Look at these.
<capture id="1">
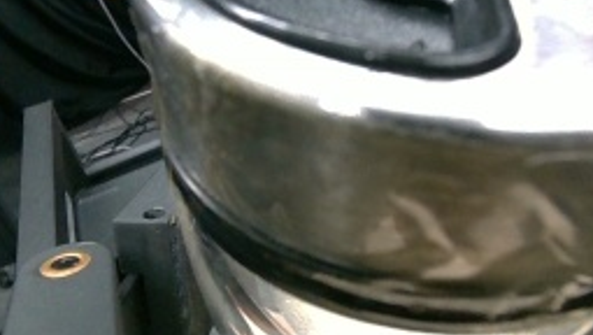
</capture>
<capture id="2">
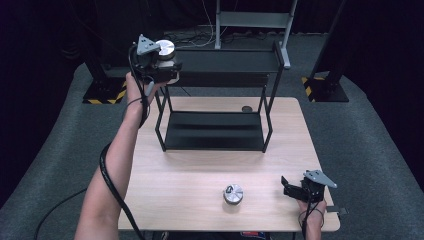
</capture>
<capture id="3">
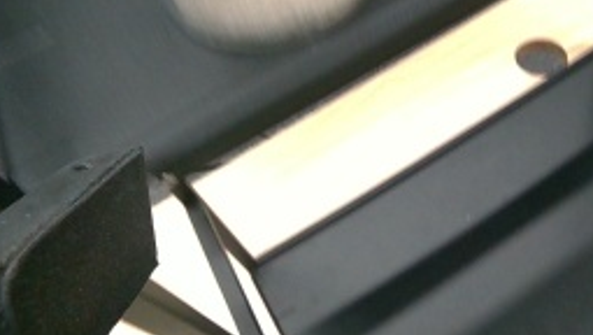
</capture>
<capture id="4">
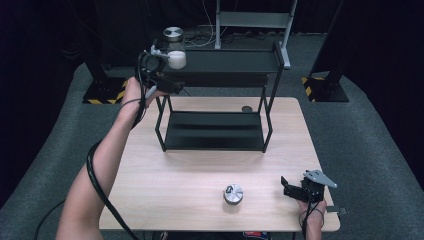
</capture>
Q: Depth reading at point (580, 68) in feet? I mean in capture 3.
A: 1.6
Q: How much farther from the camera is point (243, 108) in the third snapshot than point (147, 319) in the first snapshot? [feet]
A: 0.4
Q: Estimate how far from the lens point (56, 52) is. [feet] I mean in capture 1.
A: 5.9
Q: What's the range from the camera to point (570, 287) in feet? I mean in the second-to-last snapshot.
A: 1.2
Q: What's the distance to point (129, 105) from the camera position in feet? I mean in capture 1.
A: 6.9
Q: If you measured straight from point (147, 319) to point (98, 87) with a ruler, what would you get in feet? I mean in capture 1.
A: 6.8
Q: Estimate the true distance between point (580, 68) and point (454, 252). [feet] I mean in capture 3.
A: 0.8
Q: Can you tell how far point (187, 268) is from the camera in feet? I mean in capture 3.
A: 1.5
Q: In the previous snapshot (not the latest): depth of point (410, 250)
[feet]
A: 1.4
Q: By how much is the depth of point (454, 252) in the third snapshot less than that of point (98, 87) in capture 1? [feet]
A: 5.1
